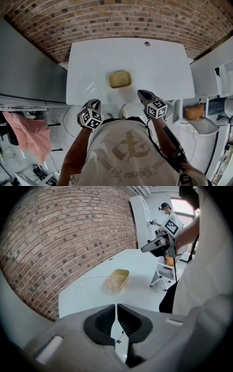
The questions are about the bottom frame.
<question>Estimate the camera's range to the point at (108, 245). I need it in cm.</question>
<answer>70.9cm</answer>
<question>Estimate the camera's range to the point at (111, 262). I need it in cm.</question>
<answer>62.1cm</answer>
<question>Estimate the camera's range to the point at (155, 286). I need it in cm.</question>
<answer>106.7cm</answer>
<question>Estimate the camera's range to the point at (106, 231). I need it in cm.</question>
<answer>59.7cm</answer>
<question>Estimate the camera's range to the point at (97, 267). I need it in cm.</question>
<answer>61.2cm</answer>
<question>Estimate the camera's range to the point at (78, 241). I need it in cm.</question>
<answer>42.5cm</answer>
